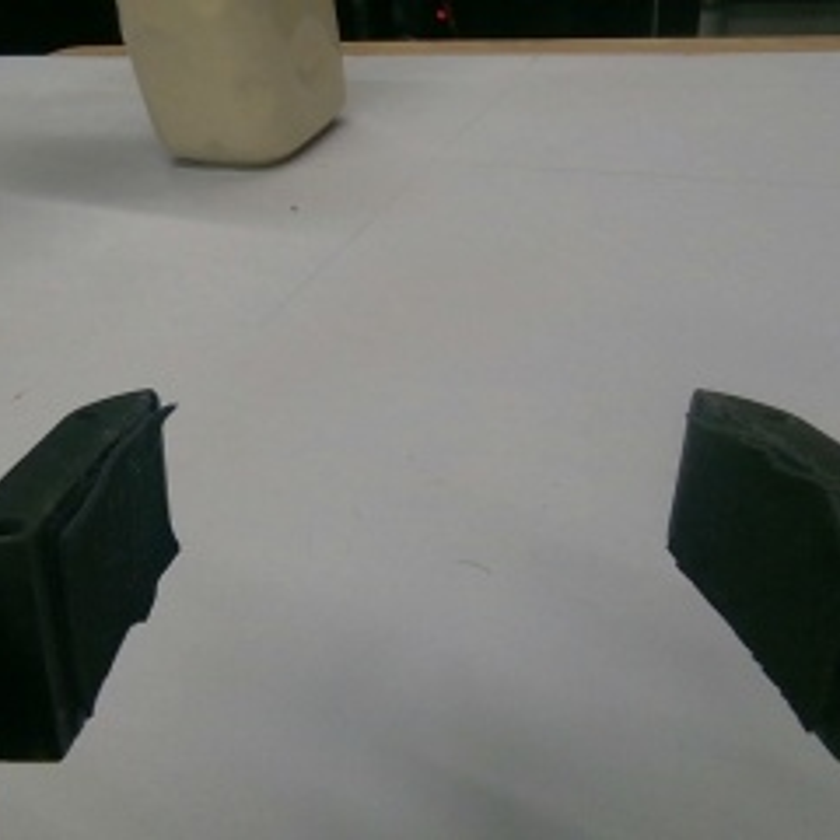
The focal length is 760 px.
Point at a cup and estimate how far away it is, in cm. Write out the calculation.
Location: (232, 82)
Edge pixels: (138, 84), (344, 84)
Span in the image = 344 − 138 = 206 px
Actual span ≈ 9.7 cm
Depth = focal length × actual span ÷ span in the image = 760 × 9.7 ÷ 206 = 35.8 cm
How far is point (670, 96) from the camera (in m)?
0.345
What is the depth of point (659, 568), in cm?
16.0
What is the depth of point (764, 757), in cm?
12.8
